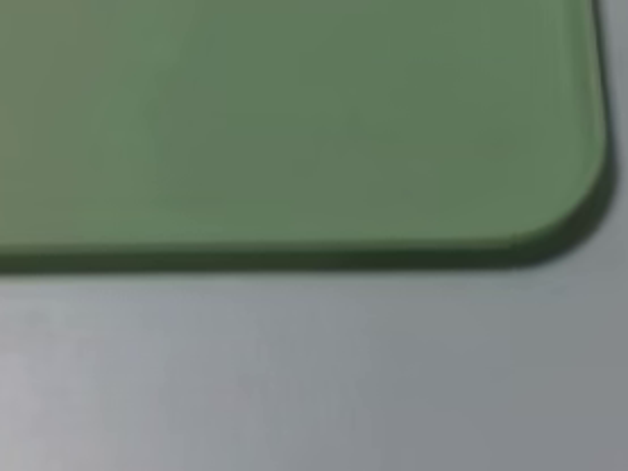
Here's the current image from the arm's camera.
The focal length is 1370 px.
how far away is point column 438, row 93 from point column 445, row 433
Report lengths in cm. My estimate is 9.5 centimetres.
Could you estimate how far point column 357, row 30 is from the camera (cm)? It's 38.5 centimetres away.
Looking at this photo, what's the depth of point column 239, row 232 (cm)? Somewhere near 36.2 centimetres.
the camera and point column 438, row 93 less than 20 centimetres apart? No
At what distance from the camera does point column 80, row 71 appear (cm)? I'd say 38.1 centimetres.
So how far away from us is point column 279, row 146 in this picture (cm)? Maybe 37.1 centimetres.
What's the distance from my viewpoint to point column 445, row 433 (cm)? Somewhere near 34.1 centimetres.
